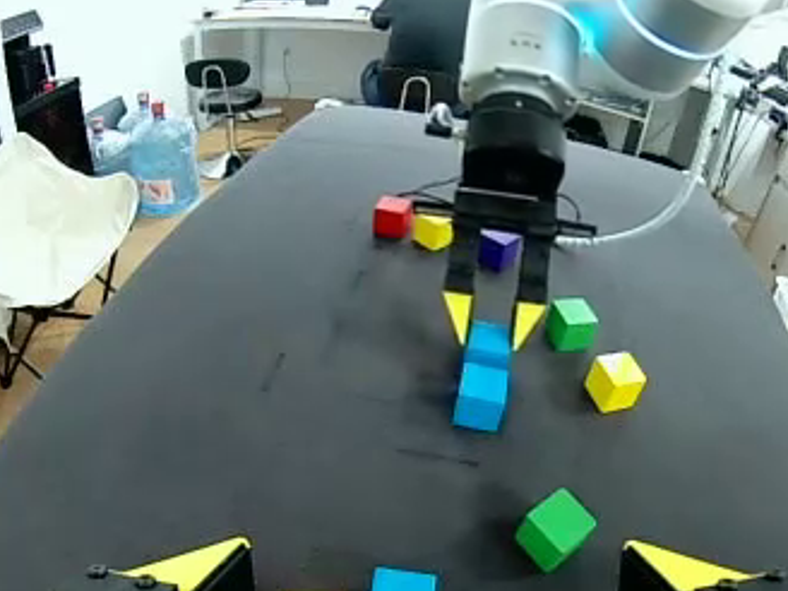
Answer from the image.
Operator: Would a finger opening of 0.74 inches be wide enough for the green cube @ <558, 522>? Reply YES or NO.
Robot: NO.
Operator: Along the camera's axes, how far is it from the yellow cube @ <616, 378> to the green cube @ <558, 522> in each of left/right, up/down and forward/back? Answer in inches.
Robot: Left 2.4 inches, down 3.0 inches, back 3.3 inches.
